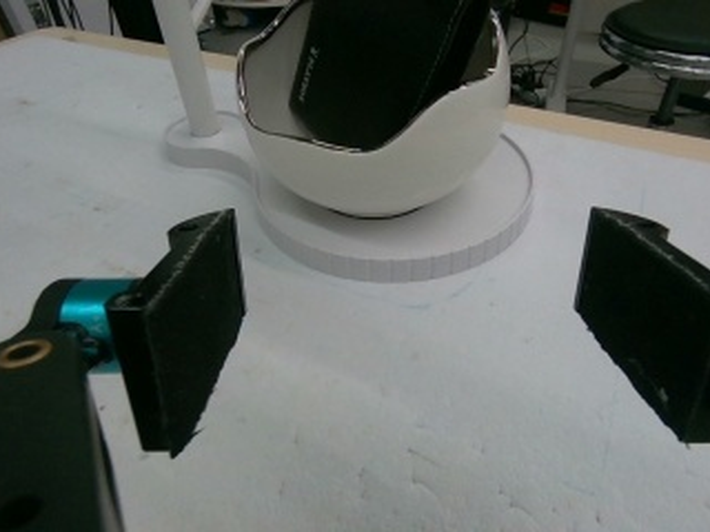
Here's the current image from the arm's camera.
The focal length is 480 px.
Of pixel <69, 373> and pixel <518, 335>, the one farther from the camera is pixel <518, 335>.
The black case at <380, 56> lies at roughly 8.6 inches from the camera.
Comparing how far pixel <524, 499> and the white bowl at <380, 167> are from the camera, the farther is the white bowl at <380, 167>.
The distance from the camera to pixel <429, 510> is 6.4 inches.
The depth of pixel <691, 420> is 3.0 inches.
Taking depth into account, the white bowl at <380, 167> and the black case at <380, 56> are 2.2 inches apart.
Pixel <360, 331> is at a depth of 8.6 inches.
